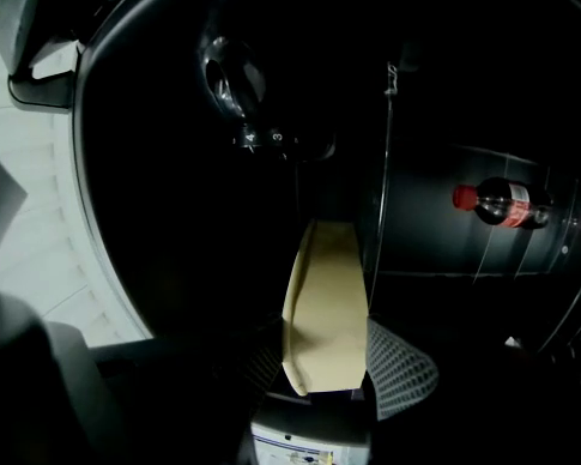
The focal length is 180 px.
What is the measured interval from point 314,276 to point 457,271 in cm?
40.7

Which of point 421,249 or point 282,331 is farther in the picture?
point 421,249

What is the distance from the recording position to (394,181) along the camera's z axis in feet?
0.954

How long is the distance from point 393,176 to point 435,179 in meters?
0.083

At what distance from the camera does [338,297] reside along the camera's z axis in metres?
0.103

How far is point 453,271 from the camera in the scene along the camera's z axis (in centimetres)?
30.3

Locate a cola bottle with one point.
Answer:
(502, 203)

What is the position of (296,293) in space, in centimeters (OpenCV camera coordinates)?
(0.3, 3.7, 10.8)

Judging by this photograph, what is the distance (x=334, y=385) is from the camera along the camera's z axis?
102mm

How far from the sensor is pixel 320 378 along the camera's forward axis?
0.326 feet

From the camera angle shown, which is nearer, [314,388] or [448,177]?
[314,388]

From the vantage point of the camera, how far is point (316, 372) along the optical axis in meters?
0.097

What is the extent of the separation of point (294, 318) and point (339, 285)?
34mm

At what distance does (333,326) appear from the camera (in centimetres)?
9.3

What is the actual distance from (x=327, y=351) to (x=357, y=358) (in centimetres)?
2.0

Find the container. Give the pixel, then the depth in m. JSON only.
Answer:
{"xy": [324, 297], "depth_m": 0.104}

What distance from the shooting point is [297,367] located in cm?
9.7

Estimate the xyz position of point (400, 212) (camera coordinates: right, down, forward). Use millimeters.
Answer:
(212, -39, 306)
